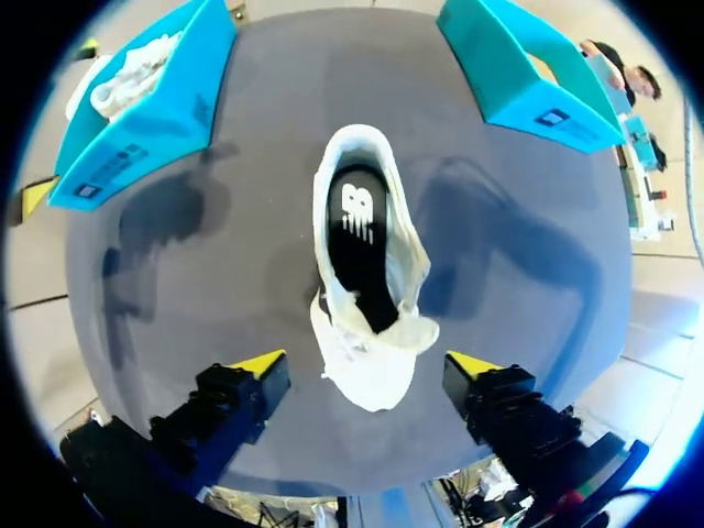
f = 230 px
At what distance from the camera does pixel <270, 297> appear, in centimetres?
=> Its depth is about 25.8 cm.
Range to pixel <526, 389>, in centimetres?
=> I'd estimate 6.8 cm.
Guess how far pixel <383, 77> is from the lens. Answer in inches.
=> About 9.9 in from the camera.
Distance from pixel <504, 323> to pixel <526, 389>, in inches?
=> Estimated: 10.8 in.
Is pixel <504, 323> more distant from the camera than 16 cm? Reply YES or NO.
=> YES
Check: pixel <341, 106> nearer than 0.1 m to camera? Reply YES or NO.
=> NO
